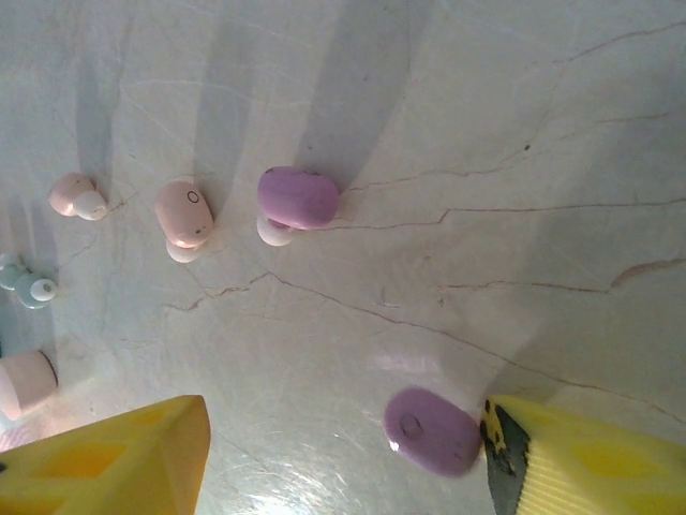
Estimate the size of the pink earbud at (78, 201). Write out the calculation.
Actual size ≈ 2.3 cm
Edges: (57, 180), (97, 219)
Apparent size = √((97 − 57)² + (219 − 180)²) = 56 px
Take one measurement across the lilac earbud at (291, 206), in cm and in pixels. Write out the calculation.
Actual size ≈ 1.9 cm
Edges: (259, 206), (337, 206)
Apparent size = 337 − 259 = 78 px
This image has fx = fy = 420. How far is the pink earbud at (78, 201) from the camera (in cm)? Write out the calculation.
Distance from the camera = focal length × actual size / apparent size = 420 × 2.3 / 56 = 17.2 cm
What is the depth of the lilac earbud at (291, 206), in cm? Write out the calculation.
Distance from the camera = focal length × actual size / apparent size = 420 × 1.9 / 78 = 10.2 cm
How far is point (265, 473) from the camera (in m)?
0.16
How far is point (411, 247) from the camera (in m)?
0.10
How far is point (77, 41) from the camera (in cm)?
16.0
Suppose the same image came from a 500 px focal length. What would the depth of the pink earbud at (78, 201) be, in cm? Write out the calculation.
Distance from the camera = focal length × actual size / apparent size = 500 × 2.3 / 56 = 20.5 cm
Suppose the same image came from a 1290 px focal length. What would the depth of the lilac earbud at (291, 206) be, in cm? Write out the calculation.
Distance from the camera = focal length × actual size / apparent size = 1290 × 1.9 / 78 = 31.4 cm
